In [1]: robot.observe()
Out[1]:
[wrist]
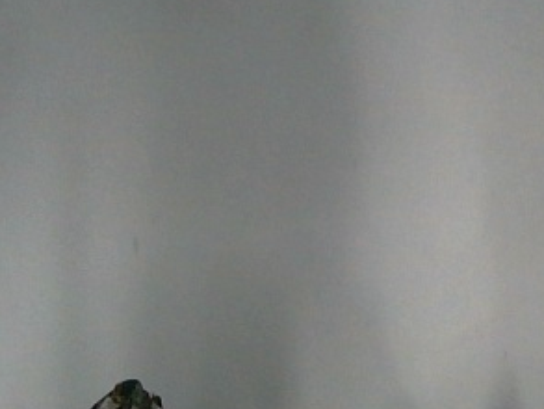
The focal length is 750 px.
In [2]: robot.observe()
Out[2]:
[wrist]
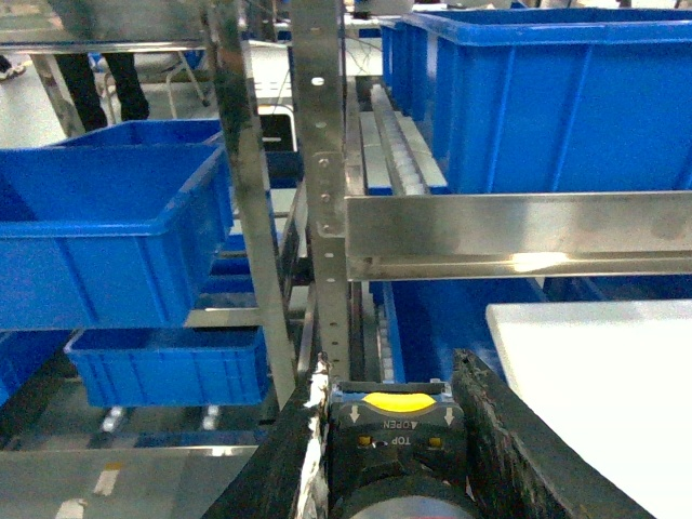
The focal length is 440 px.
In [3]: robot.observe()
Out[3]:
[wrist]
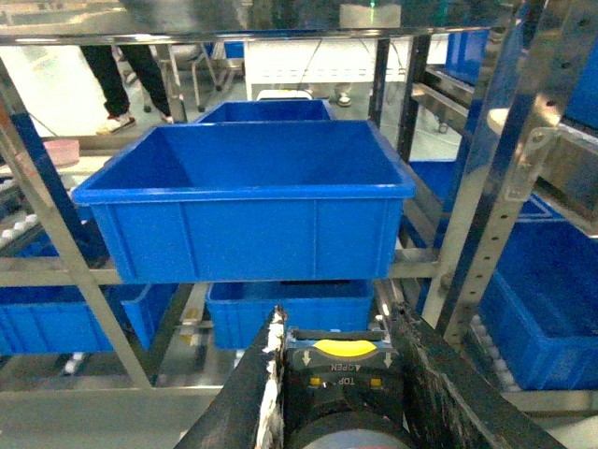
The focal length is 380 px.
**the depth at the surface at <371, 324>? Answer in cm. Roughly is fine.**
113 centimeters.

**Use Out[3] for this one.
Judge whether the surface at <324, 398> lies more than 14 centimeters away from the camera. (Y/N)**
N.

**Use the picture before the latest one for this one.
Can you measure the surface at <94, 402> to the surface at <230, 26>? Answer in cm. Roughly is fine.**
88 centimeters.

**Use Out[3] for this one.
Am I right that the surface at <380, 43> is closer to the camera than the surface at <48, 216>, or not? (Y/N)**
N.

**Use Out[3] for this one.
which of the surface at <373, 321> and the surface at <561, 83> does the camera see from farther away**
The surface at <373, 321>.

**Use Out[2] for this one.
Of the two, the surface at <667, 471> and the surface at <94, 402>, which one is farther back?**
The surface at <94, 402>.

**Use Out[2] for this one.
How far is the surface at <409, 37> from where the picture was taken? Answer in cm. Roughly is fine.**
71 centimeters.

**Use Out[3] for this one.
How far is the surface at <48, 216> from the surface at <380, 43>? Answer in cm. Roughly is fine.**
91 centimeters.

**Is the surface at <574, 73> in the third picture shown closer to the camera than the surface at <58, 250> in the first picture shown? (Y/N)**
N.

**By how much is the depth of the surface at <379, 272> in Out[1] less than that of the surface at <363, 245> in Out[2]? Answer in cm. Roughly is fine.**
27 centimeters.

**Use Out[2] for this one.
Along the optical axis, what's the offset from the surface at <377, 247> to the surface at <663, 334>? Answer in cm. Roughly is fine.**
8 centimeters.

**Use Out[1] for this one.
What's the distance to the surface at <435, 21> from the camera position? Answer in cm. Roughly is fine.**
19 centimeters.

